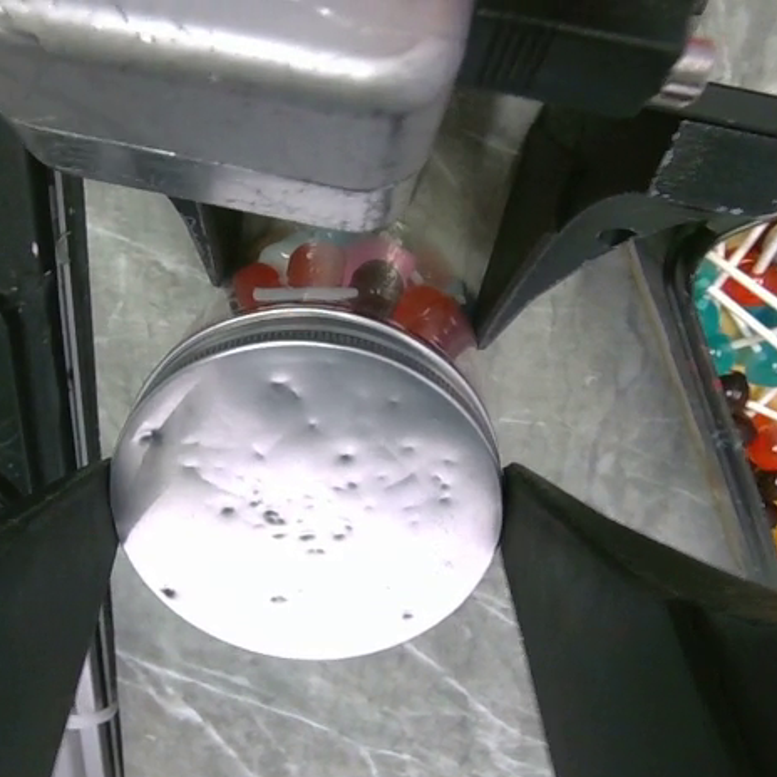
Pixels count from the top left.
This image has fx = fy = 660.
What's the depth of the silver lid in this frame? 135 millimetres
